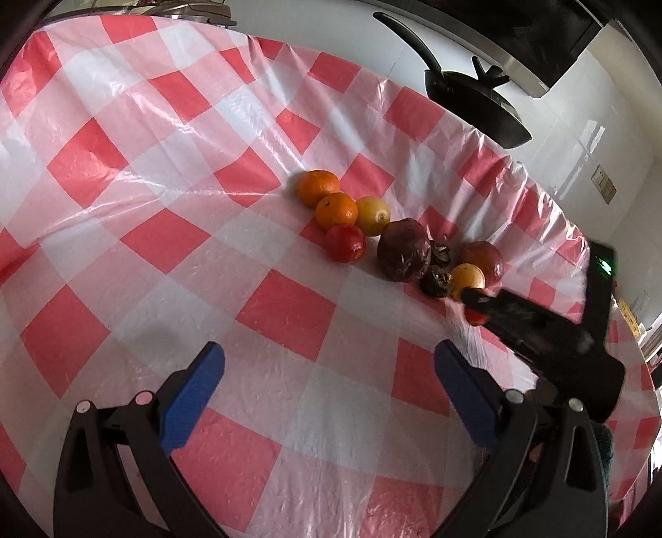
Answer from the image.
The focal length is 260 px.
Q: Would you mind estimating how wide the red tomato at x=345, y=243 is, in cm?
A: 3.7 centimetres
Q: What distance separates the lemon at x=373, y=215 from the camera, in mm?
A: 260 millimetres
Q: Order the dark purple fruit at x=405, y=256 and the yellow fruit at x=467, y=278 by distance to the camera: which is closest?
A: the dark purple fruit
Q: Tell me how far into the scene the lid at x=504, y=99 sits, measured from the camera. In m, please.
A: 0.360 metres
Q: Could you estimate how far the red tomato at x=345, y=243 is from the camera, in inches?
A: 8.5 inches
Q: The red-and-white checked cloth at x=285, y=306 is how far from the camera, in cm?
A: 17.4 centimetres
